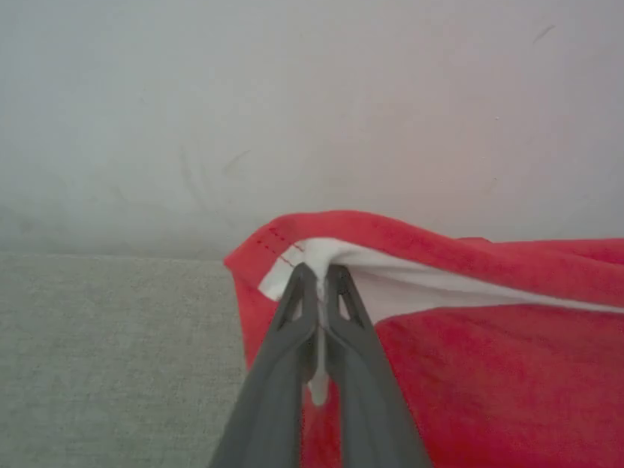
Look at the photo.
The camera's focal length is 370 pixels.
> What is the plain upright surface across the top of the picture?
Wall
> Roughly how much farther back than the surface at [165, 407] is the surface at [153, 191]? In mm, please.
144 mm
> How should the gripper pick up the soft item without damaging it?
Pinch a fold gently and lift slowly.
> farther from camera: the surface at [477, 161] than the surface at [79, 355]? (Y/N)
Y
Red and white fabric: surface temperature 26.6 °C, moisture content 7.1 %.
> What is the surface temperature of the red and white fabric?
26.6 °C
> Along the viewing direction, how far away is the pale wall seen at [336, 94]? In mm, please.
246 mm
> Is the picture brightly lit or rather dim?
It is rather dim, with soft, muted light.
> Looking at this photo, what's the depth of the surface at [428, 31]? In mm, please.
214 mm
